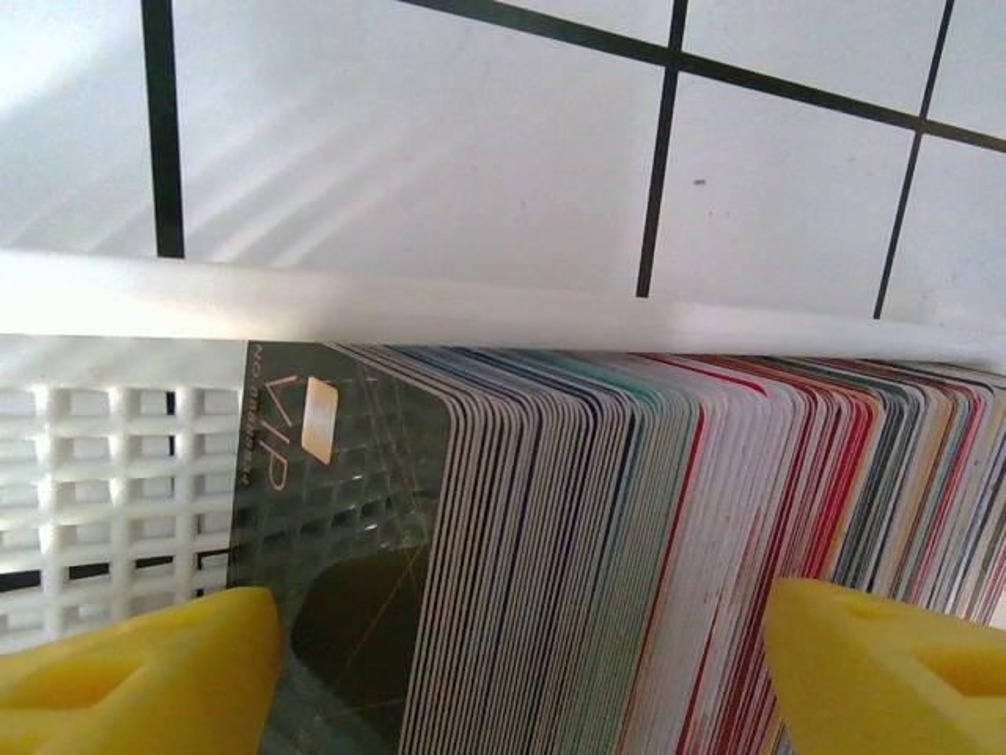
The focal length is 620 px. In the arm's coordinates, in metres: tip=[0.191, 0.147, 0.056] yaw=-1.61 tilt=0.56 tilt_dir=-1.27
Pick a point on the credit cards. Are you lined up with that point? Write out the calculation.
Credit cards: at (631, 534)
Where the gripper would land: (516, 613)
Offset right in the picture ~ 0.011 m
Offset up in the picture ~ 0.015 m
Picture right, in the arm's axes = (cos(yaw), sin(yaw)) = (cos(-1.61), sin(-1.61)) = (-0.039, -0.999)
Picture up, in the arm's axes = (-sin(yaw), cos(yaw)) = (0.999, -0.039)
Move = offset right * picture right + offset up * picture up = 0.011 * (-0.039, -0.999) + 0.015 * (0.999, -0.039) = (0.015, -0.012) m
New position = tip + move = (0.191, 0.147) + (0.015, -0.012) = (0.206, 0.135) m
Length of the move = sqrt(0.015**2 + (-0.012)**2) = 0.019 m
Lined up (within 0.02 m)? 0.019 < 0.02, so yes
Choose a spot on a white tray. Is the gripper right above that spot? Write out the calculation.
White tray: at (472, 307)
Where the gripper would land: (516, 613)
Offset right in the picture ~ -0.003 m
Offset up in the picture ~ 0.046 m
Picture right, in the arm's axes = (cos(yaw), sin(yaw)) = (cos(-1.61), sin(-1.61)) = (-0.039, -0.999)
Picture up, in the arm's axes = (-sin(yaw), cos(yaw)) = (0.999, -0.039)
Move = offset right * picture right + offset up * picture up = -0.003 * (-0.039, -0.999) + 0.046 * (0.999, -0.039) = (0.046, 0.001) m
New position = tip + move = (0.191, 0.147) + (0.046, 0.001) = (0.237, 0.148) m
Length of the move = sqrt(0.046**2 + 0.001**2) = 0.046 m
Lined up (within 0.02 m)? 0.046 >= 0.02, so no
